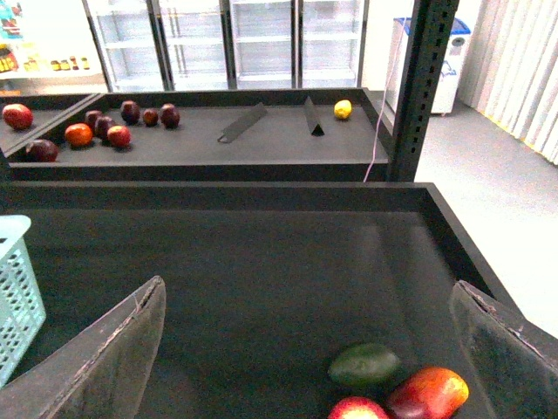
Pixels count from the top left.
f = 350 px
Measured at the fingertips, my distance to the green fruit at pixel (365, 365) is 418mm.
Measured at the fingertips, my distance to the red-and-orange fruit at pixel (427, 394) is 408mm.
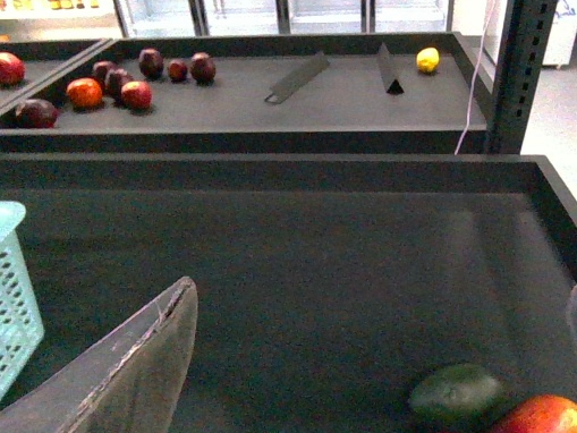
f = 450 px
Measured at the fingertips, my distance to the red-and-yellow oblong fruit at pixel (537, 429) is 409mm.
